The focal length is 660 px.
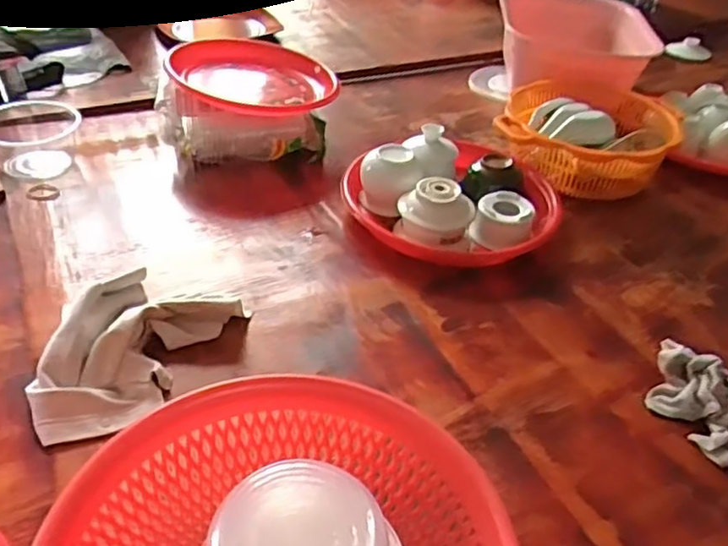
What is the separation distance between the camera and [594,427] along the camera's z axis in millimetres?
569

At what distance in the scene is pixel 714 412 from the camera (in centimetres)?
55.3

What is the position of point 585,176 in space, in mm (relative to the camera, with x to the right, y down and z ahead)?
(264, -115, 793)

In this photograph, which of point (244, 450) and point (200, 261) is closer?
point (244, 450)

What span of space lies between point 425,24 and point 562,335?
3.140 ft

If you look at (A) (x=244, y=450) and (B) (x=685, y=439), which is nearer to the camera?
(A) (x=244, y=450)

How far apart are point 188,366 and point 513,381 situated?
0.951ft

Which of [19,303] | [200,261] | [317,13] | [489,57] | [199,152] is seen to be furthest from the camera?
[317,13]

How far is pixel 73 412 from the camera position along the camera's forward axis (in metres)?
0.52

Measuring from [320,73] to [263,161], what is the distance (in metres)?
0.15

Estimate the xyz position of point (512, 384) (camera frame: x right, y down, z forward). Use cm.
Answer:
(13.1, 9.8, 58.6)

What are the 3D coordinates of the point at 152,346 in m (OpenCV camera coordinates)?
(-0.188, 0.066, 0.586)

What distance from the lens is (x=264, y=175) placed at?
2.778 feet

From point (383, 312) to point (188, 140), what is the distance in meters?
0.37

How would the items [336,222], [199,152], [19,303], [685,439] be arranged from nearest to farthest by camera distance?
[685,439], [19,303], [336,222], [199,152]

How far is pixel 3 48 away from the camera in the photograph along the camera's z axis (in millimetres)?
951

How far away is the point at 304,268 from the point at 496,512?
36.8 cm

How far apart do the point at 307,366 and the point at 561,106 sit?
0.52m

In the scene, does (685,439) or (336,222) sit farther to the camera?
(336,222)

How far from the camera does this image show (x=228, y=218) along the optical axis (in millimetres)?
753

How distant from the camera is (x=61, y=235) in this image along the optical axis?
0.71 metres

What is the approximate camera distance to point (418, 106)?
1.03 meters

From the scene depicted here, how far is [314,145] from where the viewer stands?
0.86 metres
